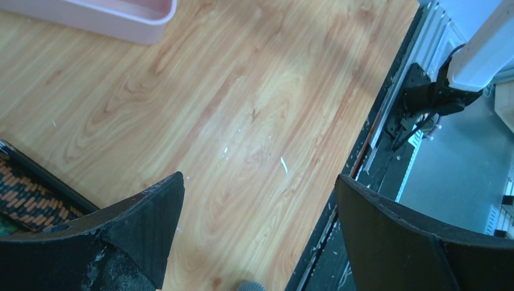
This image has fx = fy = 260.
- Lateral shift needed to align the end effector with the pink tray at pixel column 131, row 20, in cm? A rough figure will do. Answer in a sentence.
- Compared with the fingertips, the pink tray sits off to the side by 15 cm to the left.
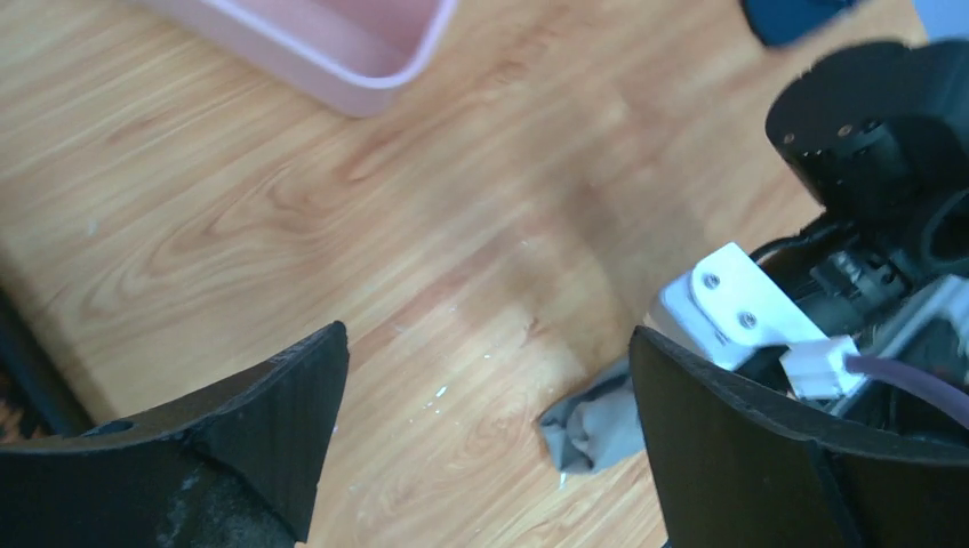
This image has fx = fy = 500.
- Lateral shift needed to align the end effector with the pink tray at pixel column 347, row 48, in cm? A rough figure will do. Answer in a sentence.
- Compared with the fingertips, the pink tray sits off to the side by 9 cm to the left.
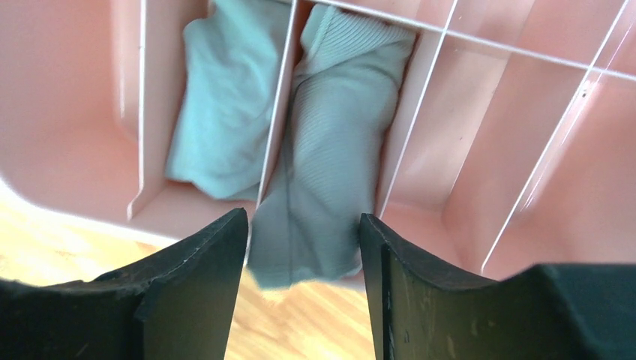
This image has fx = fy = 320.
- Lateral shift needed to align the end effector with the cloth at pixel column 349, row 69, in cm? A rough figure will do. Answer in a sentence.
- Compared with the fingertips, the cloth at pixel column 349, row 69 sits off to the side by 2 cm to the right.
